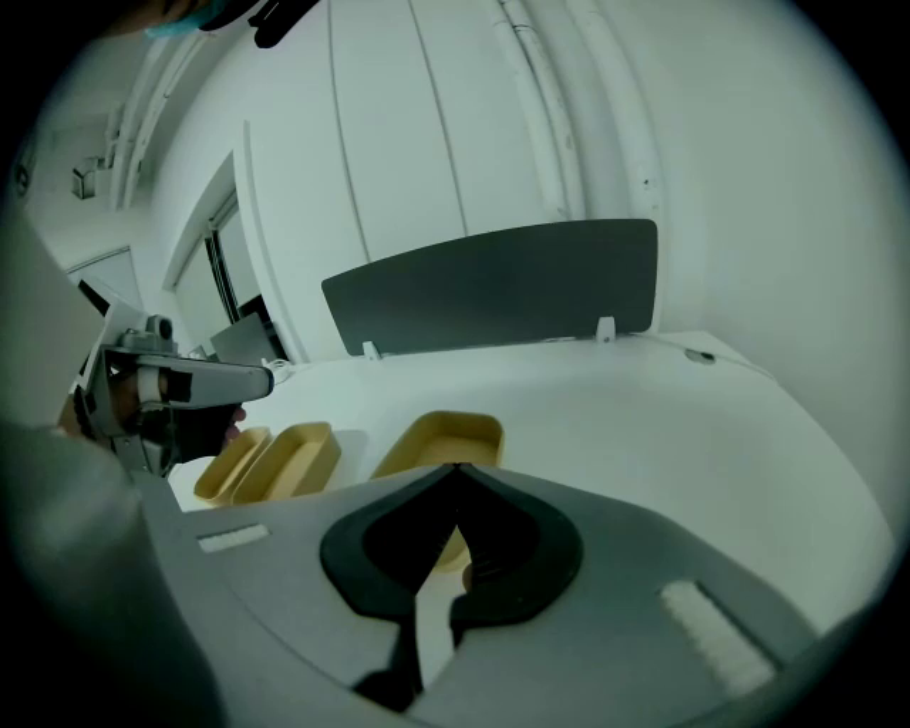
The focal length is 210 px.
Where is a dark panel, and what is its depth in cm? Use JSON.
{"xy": [498, 296], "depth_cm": 43.4}
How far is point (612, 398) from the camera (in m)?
0.275
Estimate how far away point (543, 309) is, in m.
0.423
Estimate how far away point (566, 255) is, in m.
0.358
